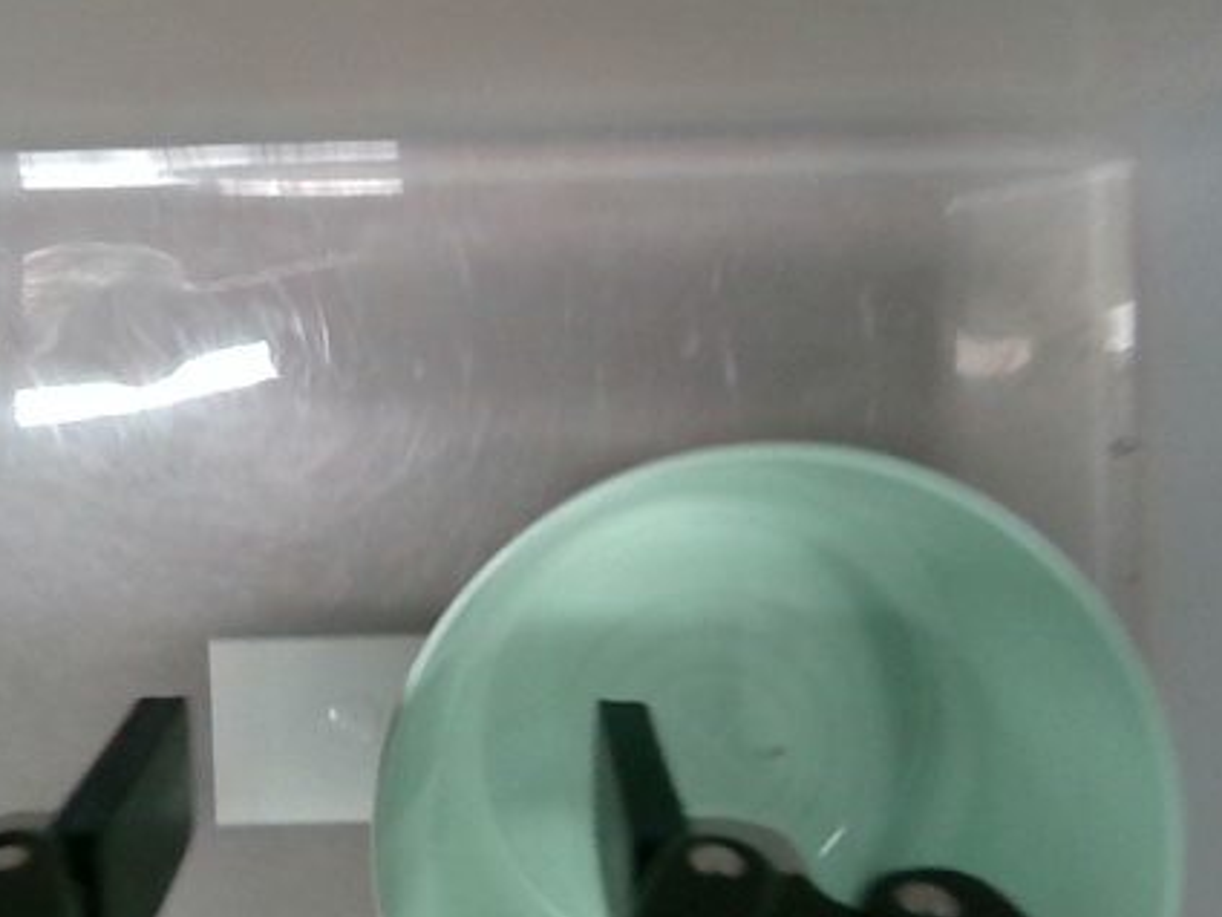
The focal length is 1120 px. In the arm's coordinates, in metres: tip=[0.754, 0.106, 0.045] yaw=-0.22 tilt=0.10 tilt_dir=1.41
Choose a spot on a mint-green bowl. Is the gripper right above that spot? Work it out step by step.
Mint-green bowl: at (825, 742)
Spot straight below the gripper: (395, 763)
Offset right in the picture ≈ 0.079 m
Offset up in the picture ≈ -0.008 m
Picture right, in the arm's axes = (cos(yaw), sin(yaw)) = (cos(-0.22), sin(-0.22)) = (0.976, -0.218)
Picture up, in the arm's axes = (-sin(yaw), cos(yaw)) = (0.218, 0.976)
Move = offset right × picture right + offset up × picture up = 0.079 × (0.976, -0.218) + (-0.008) × (0.218, 0.976) = (0.075, -0.025) m
Goal = tip + move = (0.754, 0.106) + (0.075, -0.025) = (0.829, 0.081) m
Length of the move = √(0.075² + (-0.025)²) = 0.079 m
Lined up (within 0.02 m)? 0.079 ≥ 0.02, so no
